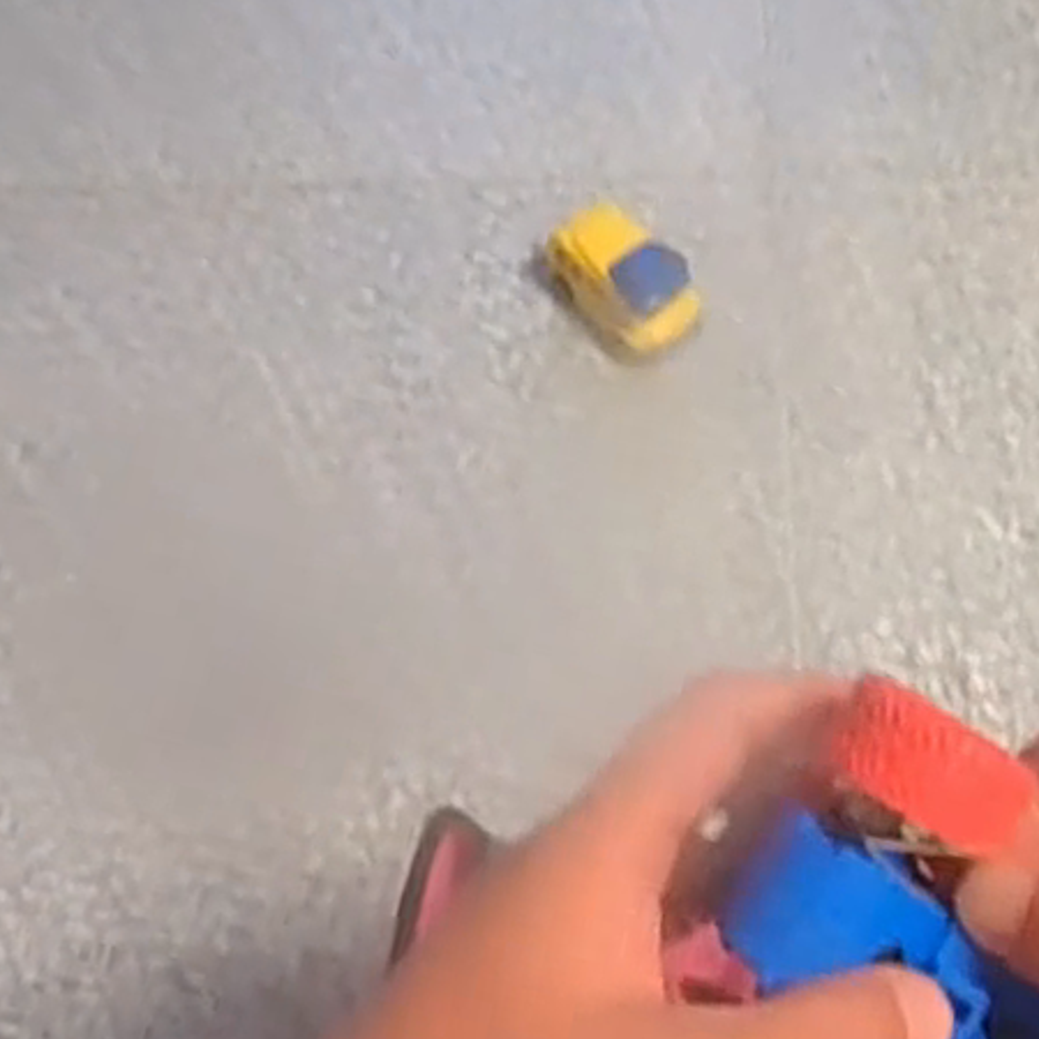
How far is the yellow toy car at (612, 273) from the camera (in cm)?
84.0
